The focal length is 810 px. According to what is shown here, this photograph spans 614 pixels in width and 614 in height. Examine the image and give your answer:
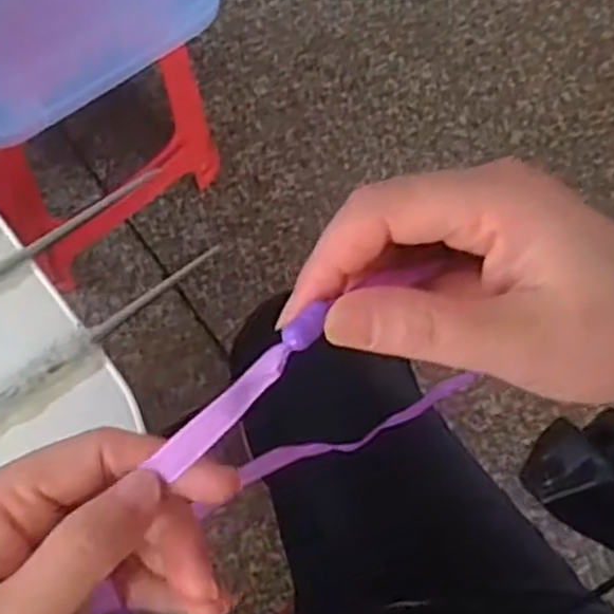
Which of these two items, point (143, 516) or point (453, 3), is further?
point (453, 3)

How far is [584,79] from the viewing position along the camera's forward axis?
48.58 inches

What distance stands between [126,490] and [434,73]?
3.590 feet

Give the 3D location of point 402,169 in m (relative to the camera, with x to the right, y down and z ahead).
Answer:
(0.132, -0.195, 1.176)

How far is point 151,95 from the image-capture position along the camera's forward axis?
1.14 meters

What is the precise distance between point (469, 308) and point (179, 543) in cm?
10.8

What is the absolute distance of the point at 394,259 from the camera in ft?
0.85

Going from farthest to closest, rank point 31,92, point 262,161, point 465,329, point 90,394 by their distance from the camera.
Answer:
1. point 262,161
2. point 31,92
3. point 90,394
4. point 465,329

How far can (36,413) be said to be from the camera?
0.33 meters

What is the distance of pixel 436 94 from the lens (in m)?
1.21

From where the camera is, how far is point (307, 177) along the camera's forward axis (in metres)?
1.16

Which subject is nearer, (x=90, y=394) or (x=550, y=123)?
(x=90, y=394)

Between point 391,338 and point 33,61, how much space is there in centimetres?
57.6

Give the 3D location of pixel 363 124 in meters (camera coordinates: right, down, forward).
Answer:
(0.078, -0.263, 1.188)

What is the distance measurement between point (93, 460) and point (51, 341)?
0.12 metres

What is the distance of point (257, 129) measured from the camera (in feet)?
3.85

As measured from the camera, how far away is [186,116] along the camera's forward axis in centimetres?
102.9

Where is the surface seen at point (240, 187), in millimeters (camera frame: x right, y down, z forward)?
(-96, -167, 1138)

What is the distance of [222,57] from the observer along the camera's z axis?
3.945 ft

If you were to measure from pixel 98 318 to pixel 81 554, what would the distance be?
912 mm

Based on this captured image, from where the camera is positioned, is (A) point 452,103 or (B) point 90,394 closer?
(B) point 90,394

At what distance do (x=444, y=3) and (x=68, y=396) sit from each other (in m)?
1.09

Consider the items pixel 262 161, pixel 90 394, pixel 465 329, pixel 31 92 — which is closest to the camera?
pixel 465 329
